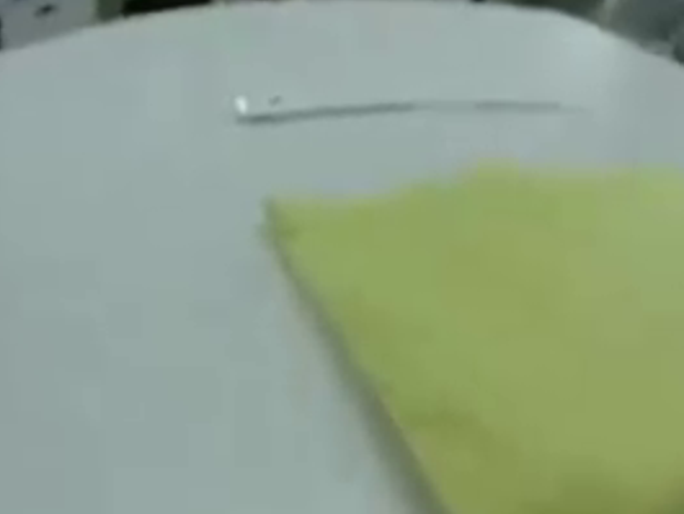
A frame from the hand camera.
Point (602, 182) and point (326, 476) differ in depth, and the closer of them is point (326, 476).
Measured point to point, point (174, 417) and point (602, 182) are 268 mm apart.
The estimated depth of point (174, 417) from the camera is 164 mm.
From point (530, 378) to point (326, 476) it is 71 mm.
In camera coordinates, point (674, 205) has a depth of 287 mm.
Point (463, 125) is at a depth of 379 mm.
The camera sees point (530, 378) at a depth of 163 mm.
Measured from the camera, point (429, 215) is 256 mm away.
